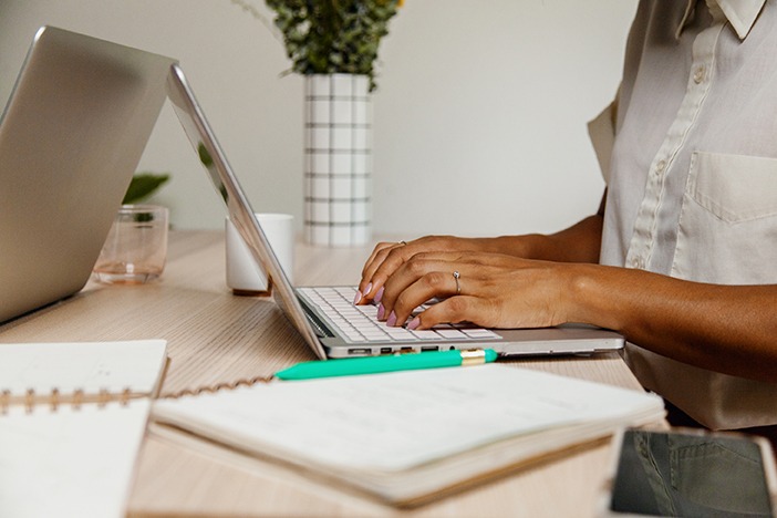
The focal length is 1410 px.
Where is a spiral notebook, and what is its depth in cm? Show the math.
Position in the image: (402, 426)
Opposite edges: (149, 431), (663, 413)
Apparent span = sqrt((663 - 149)^2 + (431 - 413)^2) = 514 px
Physical span: about 20.9 cm
Distance from the camera = focal length * physical span / apparent span = 1410 * 20.9 / 514 = 57.3 cm
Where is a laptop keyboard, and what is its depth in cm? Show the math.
Position in the image: (376, 329)
Opposite edges: (297, 289), (500, 338)
Apparent span = sqrt((500 - 297)^2 + (338 - 289)^2) = 209 px
Physical span: about 11.4 cm
Distance from the camera = focal length * physical span / apparent span = 1410 * 11.4 / 209 = 76.9 cm
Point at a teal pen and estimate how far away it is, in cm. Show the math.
Position in the image: (386, 364)
Opposite edges: (276, 373), (495, 353)
Apparent span = sqrt((495 - 276)^2 + (373 - 353)^2) = 220 px
Physical span: about 10.2 cm
Distance from the camera = focal length * physical span / apparent span = 1410 * 10.2 / 220 = 65.4 cm
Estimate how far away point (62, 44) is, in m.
0.728
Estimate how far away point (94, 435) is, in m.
0.604
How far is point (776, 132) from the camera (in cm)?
85.0
